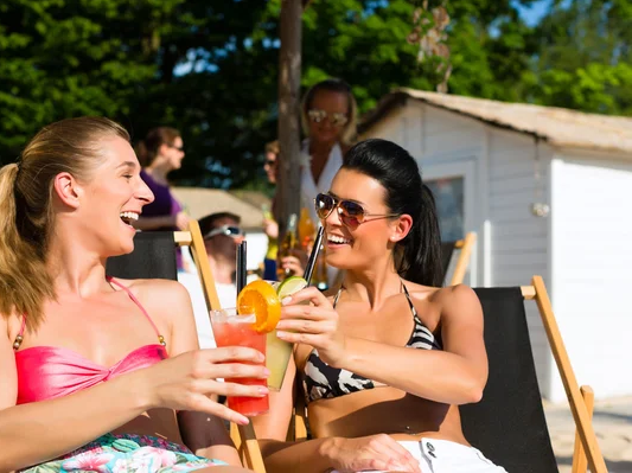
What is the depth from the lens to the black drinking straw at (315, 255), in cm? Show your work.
Edge pixels: (323, 227), (306, 281)
Actual size across the view ~ 16.2 cm
Apparent size = sqrt((323 - 306)**2 + (281 - 227)**2) = 57 px
Focal length ~ 840 px
Depth = focal length * actual size / apparent size = 840 * 16.2 / 57 = 238.7 cm
